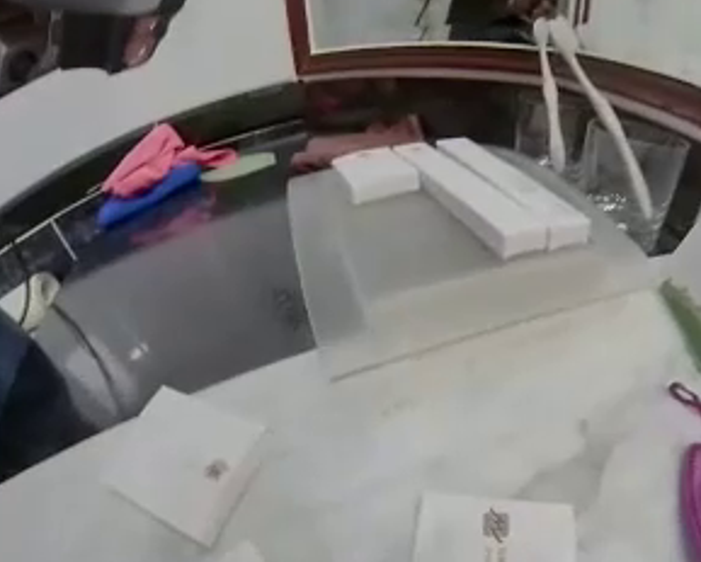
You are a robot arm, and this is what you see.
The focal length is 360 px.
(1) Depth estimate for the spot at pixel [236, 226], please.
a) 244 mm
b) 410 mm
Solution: b
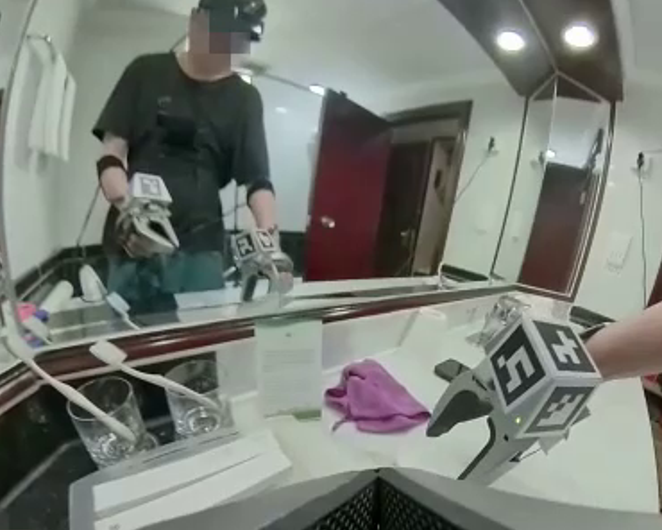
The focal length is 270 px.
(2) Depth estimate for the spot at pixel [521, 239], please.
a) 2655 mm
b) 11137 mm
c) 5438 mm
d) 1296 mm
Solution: d
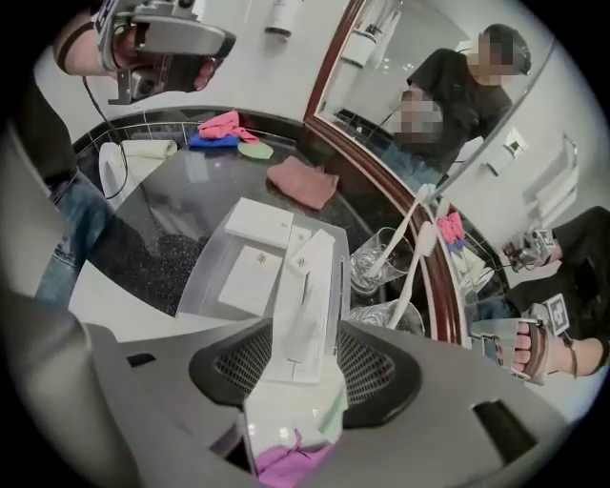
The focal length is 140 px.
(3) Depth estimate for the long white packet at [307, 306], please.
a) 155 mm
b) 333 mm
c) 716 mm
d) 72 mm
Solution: a
